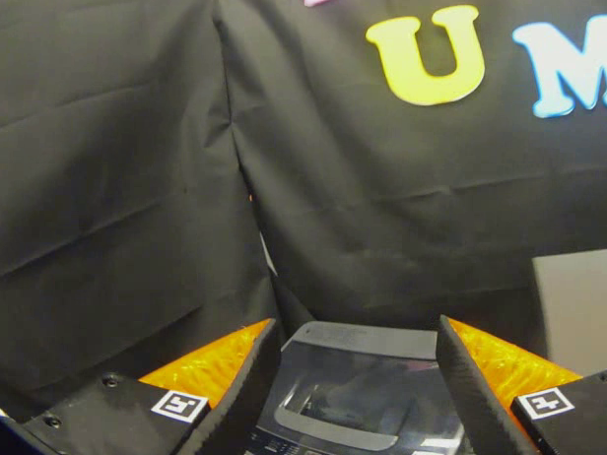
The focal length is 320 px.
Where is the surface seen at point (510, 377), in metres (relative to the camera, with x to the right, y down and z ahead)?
(0.066, 0.061, 0.081)

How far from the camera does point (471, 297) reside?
1.981 ft

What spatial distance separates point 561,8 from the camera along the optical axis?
10.76 inches

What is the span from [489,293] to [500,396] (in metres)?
0.609

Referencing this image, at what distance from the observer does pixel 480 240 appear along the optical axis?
0.547 m

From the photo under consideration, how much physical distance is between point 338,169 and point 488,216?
0.319m

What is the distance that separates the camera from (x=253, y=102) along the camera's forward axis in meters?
0.690

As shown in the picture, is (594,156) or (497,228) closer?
(594,156)

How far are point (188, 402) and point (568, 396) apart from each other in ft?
0.347

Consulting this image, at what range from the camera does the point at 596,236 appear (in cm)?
41.1

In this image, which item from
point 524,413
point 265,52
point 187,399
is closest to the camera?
point 524,413

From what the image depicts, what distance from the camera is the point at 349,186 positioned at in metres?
0.655

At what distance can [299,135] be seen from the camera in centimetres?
66.4

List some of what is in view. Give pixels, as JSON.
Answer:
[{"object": "washing machine", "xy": [355, 423]}]

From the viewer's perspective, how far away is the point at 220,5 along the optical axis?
622 millimetres

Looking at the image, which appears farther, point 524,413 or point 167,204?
point 167,204

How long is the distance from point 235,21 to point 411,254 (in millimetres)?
757

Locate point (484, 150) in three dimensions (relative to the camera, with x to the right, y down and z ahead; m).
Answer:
(0.309, -0.151, 0.478)
